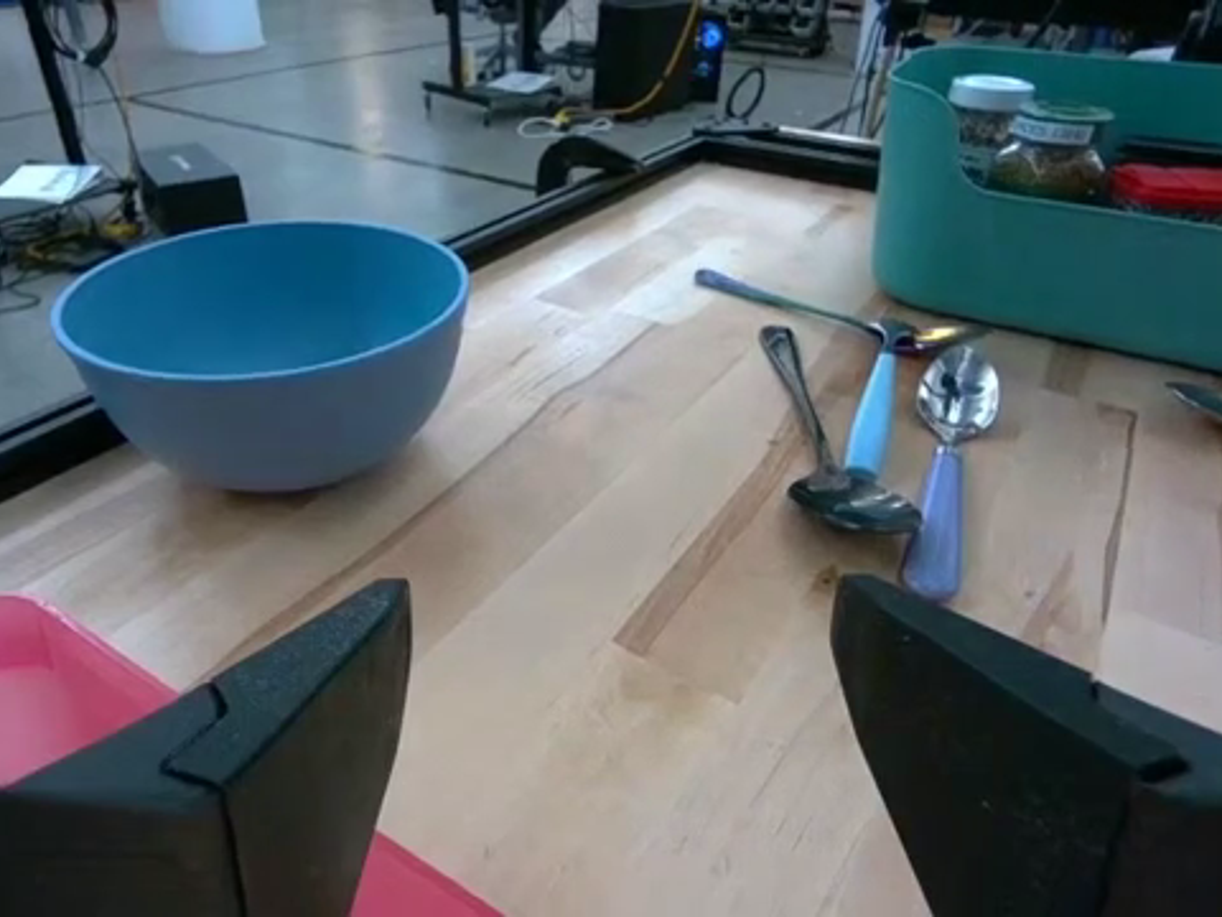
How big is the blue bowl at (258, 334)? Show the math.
True size ≈ 12.4 cm
Edges: (72, 356), (454, 356)
Apparent size = 454 - 72 = 382 px
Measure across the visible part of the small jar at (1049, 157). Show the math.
True size ≈ 5.1 cm
Edges: (1045, 196), (1055, 102)
Apparent size = sqrt((1055 - 1045)^2 + (196 - 102)^2) = 95 px
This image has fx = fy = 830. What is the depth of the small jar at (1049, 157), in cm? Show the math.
Depth = focal length * true size / apparent size = 830 * 5.1 / 95 = 44.6 cm
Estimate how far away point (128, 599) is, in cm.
27.3
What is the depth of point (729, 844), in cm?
20.5
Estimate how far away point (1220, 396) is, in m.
0.396
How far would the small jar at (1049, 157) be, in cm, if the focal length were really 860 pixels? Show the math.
Depth = focal length * true size / apparent size = 860 * 5.1 / 95 = 46.2 cm
